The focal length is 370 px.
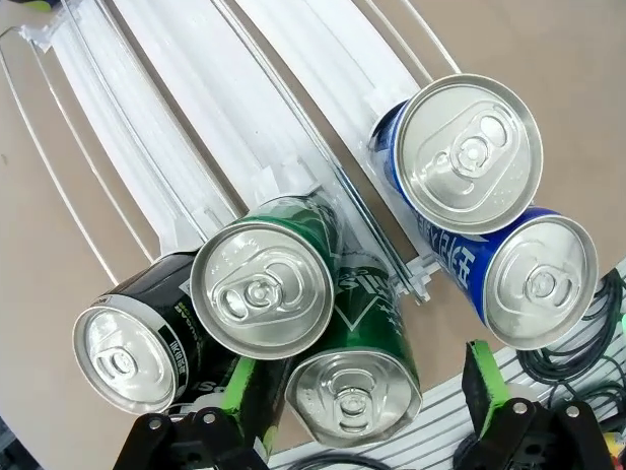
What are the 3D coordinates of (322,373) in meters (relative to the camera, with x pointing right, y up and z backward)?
(0.003, -0.051, -0.129)

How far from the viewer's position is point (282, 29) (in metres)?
0.23

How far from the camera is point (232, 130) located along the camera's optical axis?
245mm

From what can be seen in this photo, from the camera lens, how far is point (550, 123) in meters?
0.23

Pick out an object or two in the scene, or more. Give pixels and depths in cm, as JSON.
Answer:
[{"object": "green can", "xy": [354, 385], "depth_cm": 12.9}]

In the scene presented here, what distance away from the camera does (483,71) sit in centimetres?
22.6

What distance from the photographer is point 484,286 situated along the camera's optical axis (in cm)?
11.3

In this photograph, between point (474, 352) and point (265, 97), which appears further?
point (265, 97)

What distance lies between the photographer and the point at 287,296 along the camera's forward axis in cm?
12.2

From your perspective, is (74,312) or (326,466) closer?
(74,312)

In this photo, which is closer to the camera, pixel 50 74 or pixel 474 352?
pixel 474 352

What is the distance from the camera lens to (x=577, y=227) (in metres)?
0.11

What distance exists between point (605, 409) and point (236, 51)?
2.304 feet

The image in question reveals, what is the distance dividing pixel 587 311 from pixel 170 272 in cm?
49.9

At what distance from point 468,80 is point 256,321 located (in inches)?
4.23

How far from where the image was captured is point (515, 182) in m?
0.10

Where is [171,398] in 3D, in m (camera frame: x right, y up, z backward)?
(-0.058, -0.067, -0.133)

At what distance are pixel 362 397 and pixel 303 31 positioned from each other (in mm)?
223
